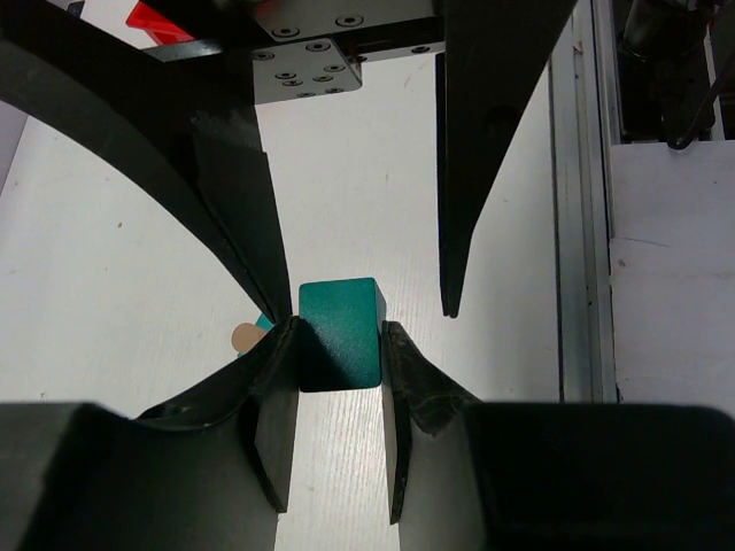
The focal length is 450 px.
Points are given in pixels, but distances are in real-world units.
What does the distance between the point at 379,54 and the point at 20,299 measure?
59.3 cm

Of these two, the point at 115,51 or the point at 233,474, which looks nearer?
the point at 233,474

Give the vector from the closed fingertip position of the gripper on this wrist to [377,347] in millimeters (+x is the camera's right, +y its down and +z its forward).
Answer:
(11, 4, -8)

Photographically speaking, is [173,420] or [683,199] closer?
[173,420]

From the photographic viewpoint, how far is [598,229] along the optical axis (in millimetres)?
389

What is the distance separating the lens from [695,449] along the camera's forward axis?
3.2 centimetres

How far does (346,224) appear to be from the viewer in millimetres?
455

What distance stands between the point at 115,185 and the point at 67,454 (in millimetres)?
608

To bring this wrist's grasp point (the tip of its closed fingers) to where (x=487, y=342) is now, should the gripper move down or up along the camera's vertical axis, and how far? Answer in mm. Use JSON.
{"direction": "down", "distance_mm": 37}

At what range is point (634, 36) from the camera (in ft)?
1.306

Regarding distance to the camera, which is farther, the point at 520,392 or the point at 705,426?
the point at 520,392

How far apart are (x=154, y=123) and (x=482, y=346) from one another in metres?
0.335

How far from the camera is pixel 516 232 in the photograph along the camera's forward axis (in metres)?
0.406

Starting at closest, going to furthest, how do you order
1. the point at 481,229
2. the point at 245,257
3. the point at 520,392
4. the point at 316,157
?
the point at 245,257
the point at 520,392
the point at 481,229
the point at 316,157

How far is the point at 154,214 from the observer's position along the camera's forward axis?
0.527 metres

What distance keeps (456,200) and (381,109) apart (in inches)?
15.85

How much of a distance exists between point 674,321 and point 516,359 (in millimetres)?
123

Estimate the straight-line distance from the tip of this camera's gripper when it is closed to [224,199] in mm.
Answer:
56

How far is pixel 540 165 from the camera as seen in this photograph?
418 millimetres

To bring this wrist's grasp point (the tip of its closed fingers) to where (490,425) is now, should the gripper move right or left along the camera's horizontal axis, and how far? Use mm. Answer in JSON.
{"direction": "right", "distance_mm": 16}

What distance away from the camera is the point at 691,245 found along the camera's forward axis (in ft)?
1.183

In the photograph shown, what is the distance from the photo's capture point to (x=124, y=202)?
21.46 inches

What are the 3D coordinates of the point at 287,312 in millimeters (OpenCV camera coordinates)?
(-27, 13, 171)

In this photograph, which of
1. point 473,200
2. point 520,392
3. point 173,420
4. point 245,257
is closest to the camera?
point 173,420

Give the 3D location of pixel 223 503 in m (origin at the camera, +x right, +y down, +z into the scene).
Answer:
(-0.020, 0.033, 0.066)

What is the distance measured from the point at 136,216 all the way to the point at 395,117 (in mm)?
324

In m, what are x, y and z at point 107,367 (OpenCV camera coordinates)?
(-0.271, 0.095, 0.483)
